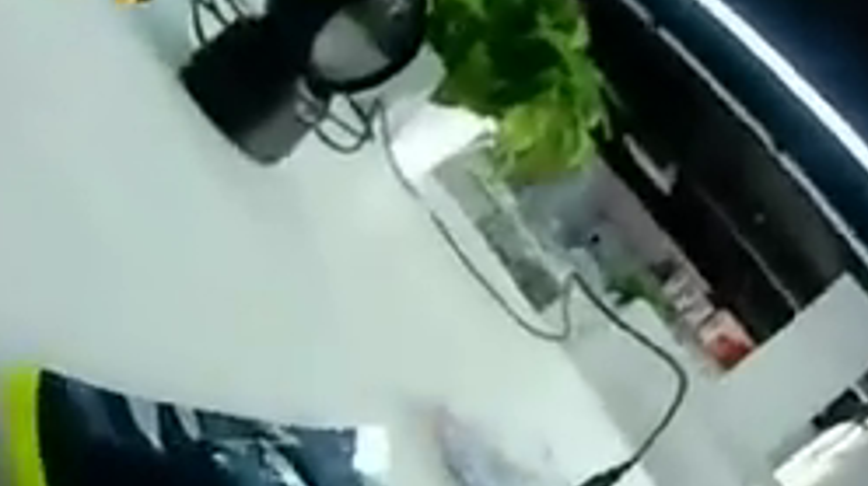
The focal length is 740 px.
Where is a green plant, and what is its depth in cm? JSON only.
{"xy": [505, 26], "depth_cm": 82.0}
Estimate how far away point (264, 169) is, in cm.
41.4
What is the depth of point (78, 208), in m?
0.211
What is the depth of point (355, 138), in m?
0.787
